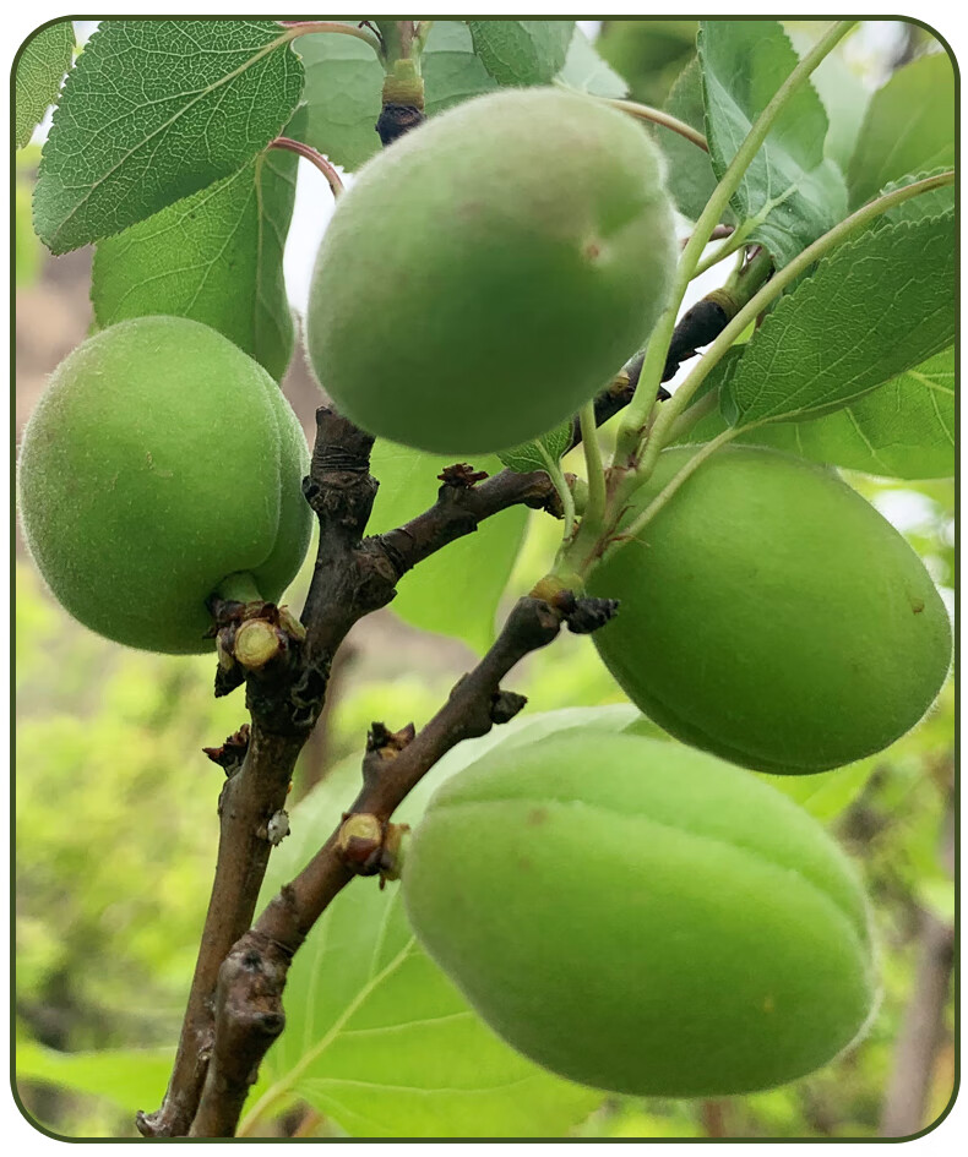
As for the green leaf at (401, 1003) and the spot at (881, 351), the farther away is the green leaf at (401, 1003).
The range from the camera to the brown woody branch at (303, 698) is 17.4 centimetres.
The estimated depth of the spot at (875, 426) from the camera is 20.5 centimetres.
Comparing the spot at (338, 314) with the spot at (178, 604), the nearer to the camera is the spot at (338, 314).
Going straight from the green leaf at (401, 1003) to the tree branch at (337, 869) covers 6.0 centimetres.
